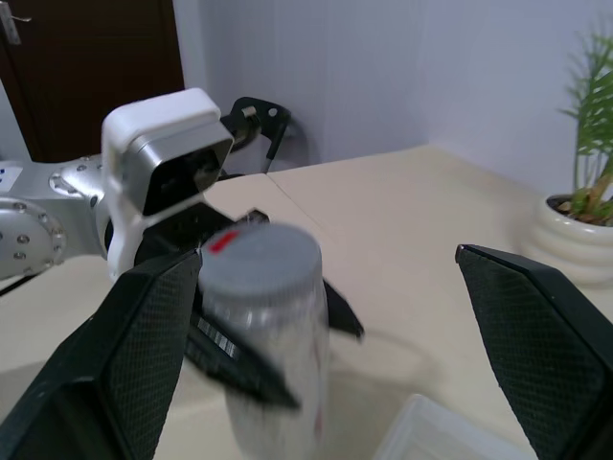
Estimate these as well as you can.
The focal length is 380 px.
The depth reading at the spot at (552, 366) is 7 centimeters.
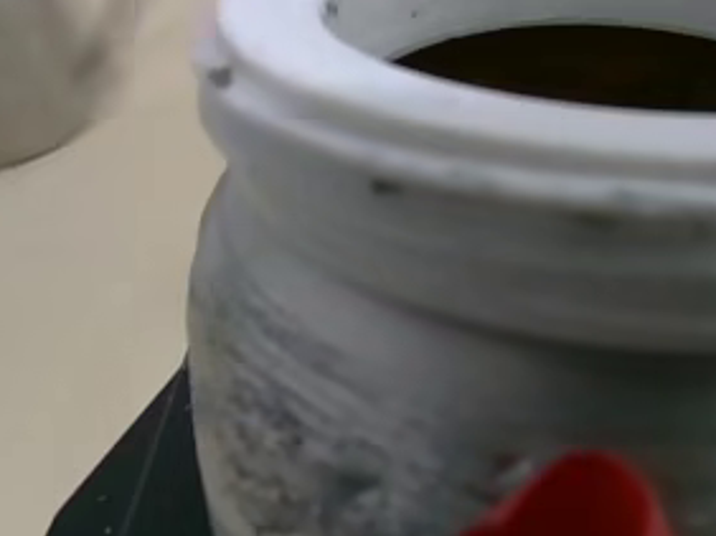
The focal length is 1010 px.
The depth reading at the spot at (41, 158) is 43 centimeters.
